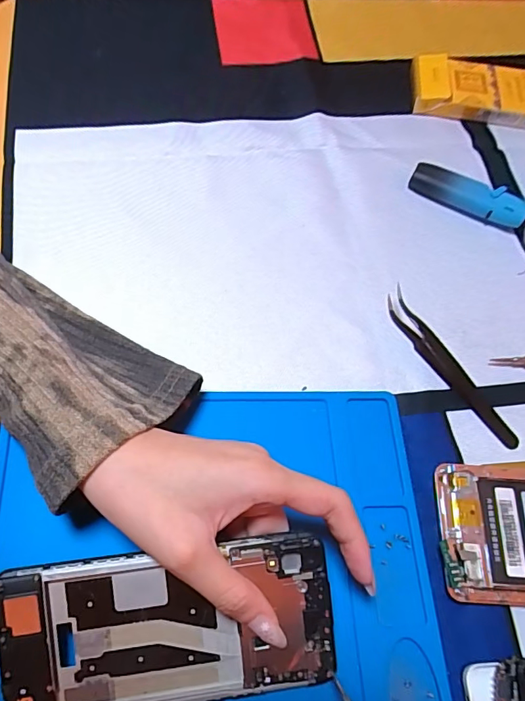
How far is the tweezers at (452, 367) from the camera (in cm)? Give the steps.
Opposite edges: (389, 295), (511, 450)
Real span across the line of sight ~ 12.0 cm
Span in the image = sqrt((511 - 389)**2 + (450 - 295)**2) = 197 px
Focal length ~ 470 px
Distance = focal length * real span / span in the image = 470 * 12.0 / 197 = 28.6 cm
